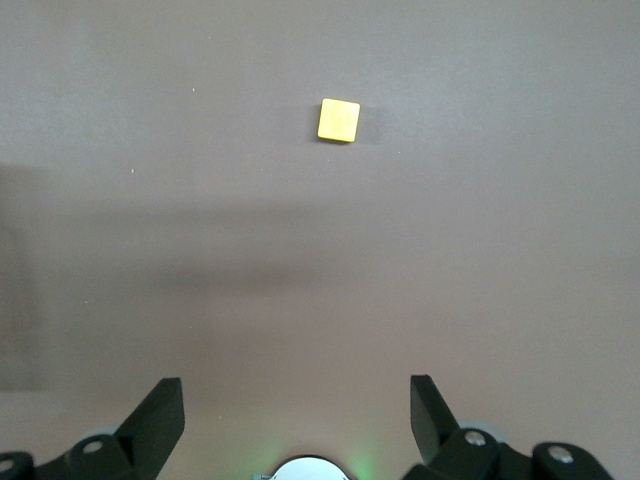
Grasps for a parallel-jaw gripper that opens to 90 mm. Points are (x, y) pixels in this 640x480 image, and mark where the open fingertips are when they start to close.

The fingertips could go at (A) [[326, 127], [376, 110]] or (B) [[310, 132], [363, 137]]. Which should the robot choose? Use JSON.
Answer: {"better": "B", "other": "finger_hits_object"}

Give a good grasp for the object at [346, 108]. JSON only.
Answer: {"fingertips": [[314, 118], [363, 126]]}

